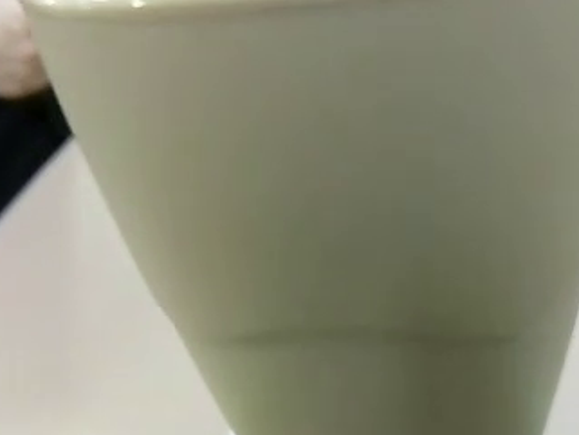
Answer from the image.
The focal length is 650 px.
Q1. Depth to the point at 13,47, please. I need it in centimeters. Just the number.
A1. 44.3

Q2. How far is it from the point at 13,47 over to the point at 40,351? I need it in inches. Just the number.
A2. 11.0

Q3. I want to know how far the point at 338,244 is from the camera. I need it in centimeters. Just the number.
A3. 6.9

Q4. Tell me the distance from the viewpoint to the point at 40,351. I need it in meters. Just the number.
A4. 0.251

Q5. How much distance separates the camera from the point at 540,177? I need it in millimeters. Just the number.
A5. 68

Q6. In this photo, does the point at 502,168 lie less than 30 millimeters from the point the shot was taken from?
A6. Nope

